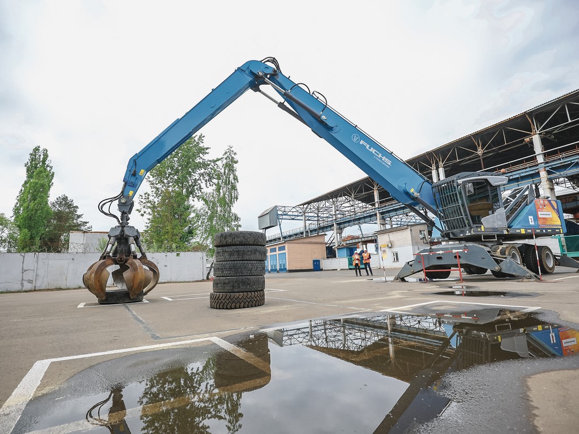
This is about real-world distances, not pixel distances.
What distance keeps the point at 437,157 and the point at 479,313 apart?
102 feet

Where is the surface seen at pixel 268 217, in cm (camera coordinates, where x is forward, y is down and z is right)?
(5545, 16, -398)

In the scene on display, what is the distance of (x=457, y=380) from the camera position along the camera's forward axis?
1.86 metres

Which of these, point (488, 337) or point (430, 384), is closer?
point (430, 384)

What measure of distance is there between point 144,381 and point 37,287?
2093 cm

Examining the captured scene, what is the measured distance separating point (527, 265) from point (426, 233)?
1710 centimetres

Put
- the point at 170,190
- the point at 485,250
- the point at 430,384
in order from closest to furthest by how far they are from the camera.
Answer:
the point at 430,384
the point at 485,250
the point at 170,190

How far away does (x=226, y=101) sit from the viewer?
8322 millimetres

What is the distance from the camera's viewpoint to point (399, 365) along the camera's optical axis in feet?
7.00

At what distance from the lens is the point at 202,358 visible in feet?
8.15

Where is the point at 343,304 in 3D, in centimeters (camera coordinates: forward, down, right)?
(552, 167, 104)

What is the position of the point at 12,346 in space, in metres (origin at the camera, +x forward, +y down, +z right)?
(3.20, 1.45, -3.11)

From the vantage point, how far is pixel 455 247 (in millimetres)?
9254

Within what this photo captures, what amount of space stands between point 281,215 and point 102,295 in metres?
48.6

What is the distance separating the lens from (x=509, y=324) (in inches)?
129

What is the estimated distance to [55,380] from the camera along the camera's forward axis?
84.0 inches

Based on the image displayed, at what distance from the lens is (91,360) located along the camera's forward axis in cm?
260

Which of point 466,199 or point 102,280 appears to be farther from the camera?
point 466,199

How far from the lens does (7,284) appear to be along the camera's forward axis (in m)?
16.4

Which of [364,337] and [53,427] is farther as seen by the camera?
[364,337]

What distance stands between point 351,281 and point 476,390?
1068 cm

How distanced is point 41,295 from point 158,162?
1014 cm

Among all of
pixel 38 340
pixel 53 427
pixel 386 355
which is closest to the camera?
pixel 53 427
